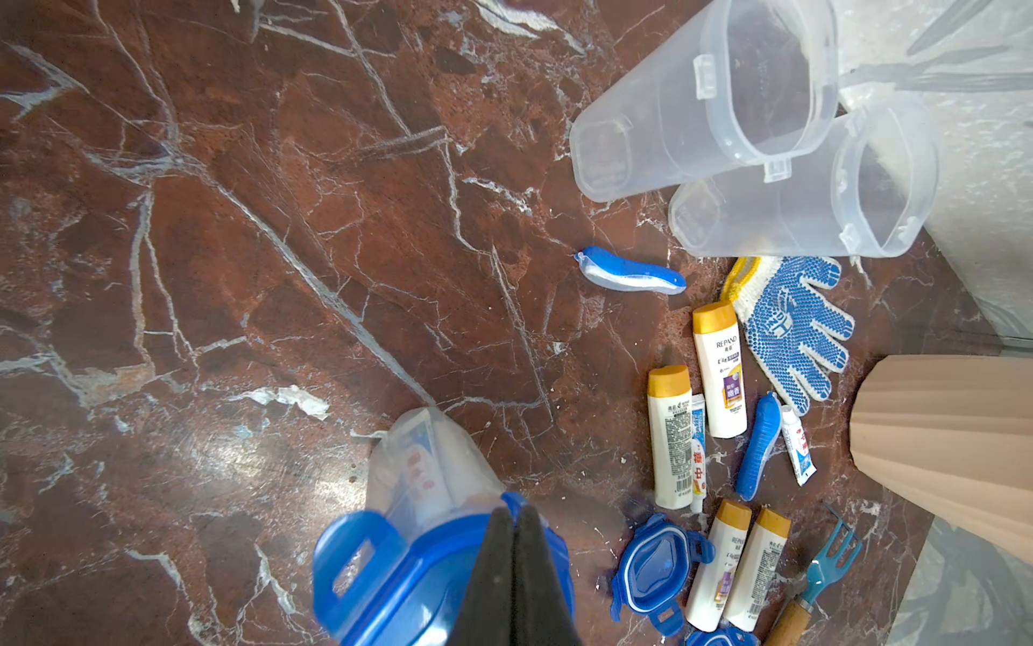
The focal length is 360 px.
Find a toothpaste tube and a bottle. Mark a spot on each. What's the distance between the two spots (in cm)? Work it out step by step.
Toothpaste tube: at (697, 442), depth ≈ 34.7 cm
Bottle: at (715, 324), depth ≈ 32.5 cm
Offset across the image ≈ 10.7 cm
Depth offset = 34.7 − 32.5 = 2.2 cm
Straight-line distance = √(offset across the image² + depth offset²) = √(10.7² + 2.2²) = 10.9 cm
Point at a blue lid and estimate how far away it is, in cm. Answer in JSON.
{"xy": [651, 577], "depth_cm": 35.7}
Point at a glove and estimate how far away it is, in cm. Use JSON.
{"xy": [794, 326], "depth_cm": 38.6}
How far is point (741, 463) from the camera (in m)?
0.390
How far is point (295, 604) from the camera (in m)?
0.243
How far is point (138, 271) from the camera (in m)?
0.197
